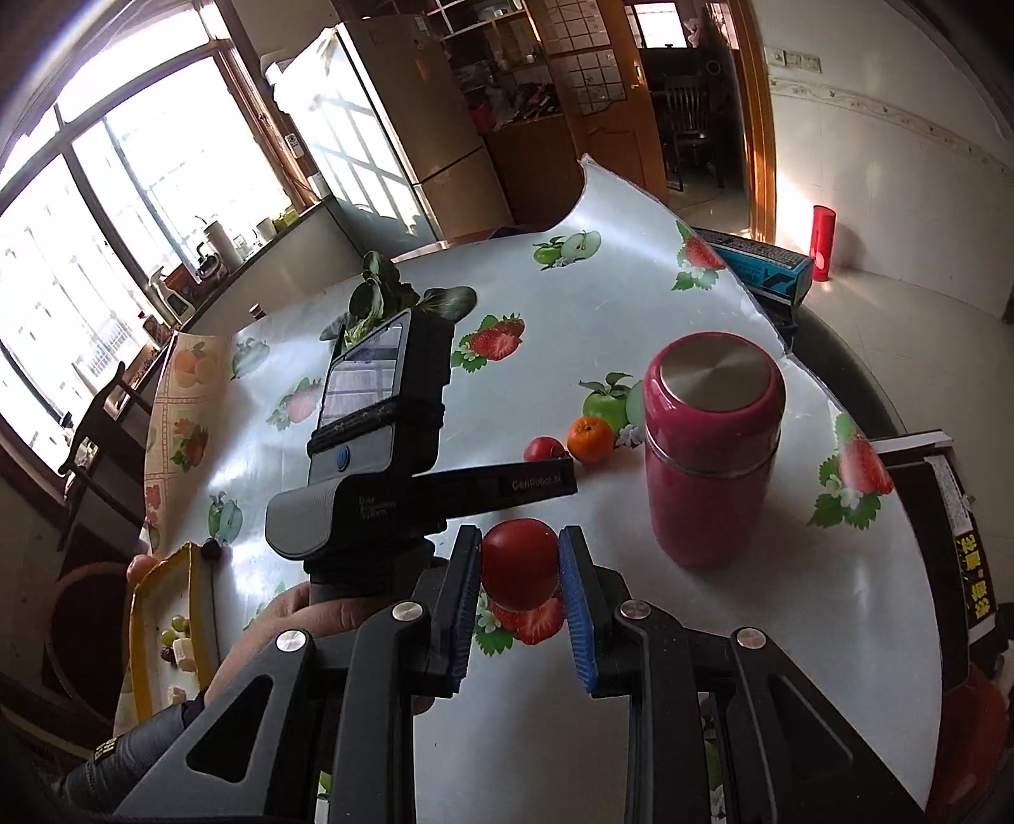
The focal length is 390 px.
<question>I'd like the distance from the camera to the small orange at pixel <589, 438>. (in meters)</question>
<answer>about 0.280 m</answer>
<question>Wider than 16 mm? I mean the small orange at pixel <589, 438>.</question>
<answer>yes</answer>
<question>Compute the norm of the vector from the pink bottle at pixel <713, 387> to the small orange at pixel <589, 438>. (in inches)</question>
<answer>about 5.8 in</answer>
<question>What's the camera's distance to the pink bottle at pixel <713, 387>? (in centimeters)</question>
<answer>about 13.6 cm</answer>
